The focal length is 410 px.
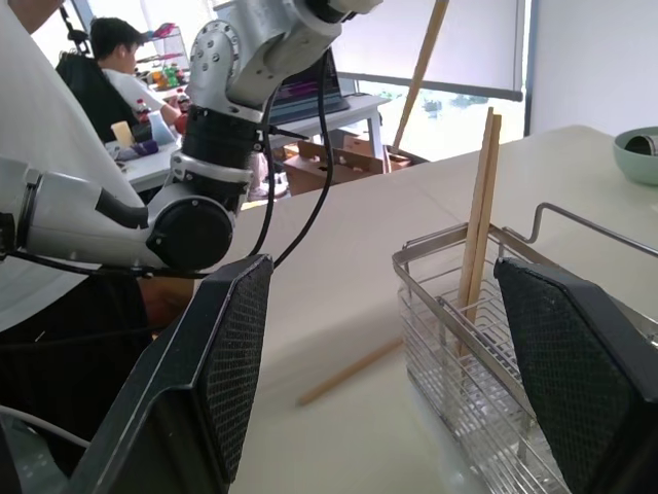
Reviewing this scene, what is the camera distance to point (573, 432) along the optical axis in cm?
6.9

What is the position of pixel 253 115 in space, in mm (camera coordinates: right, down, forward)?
(-54, -100, 312)

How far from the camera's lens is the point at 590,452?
6.4cm

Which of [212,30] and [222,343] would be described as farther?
[212,30]

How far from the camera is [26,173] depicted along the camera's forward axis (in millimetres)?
277

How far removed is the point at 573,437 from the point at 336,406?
31.9 centimetres

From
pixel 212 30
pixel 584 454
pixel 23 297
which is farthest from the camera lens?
pixel 23 297

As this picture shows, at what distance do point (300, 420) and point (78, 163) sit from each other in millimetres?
484

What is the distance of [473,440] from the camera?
0.29m

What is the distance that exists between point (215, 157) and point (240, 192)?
3.5 centimetres

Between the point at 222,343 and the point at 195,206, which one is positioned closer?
the point at 222,343

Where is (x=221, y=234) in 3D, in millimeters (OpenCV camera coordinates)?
(-79, -10, 316)

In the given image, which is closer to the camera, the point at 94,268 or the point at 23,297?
the point at 94,268

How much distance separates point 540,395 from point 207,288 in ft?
0.22

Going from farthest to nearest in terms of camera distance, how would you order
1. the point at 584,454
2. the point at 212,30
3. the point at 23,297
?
1. the point at 23,297
2. the point at 212,30
3. the point at 584,454

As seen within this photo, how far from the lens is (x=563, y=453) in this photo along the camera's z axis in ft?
0.23

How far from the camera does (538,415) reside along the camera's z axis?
0.264ft

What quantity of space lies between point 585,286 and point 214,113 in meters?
0.28

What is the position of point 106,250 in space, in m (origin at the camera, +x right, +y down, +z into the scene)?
(-0.162, 0.003, 0.301)

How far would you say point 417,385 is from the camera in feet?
1.18

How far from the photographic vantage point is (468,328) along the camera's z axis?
230 millimetres

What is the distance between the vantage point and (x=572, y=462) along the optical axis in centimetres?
6.9

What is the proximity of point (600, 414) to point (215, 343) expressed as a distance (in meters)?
0.06
